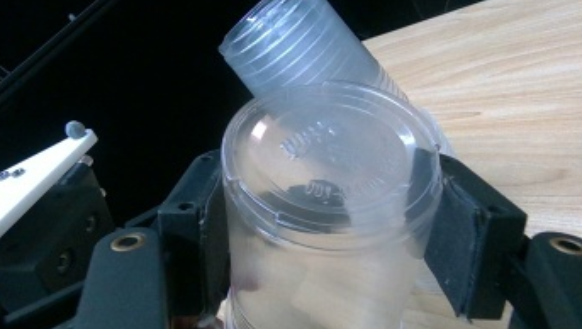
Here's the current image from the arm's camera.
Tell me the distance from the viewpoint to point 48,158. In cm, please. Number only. 13.0
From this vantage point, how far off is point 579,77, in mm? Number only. 262
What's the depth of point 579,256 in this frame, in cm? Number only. 6.3
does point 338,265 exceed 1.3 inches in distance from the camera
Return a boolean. true
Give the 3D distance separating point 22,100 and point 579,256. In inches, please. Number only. 44.5
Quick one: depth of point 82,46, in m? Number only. 0.942
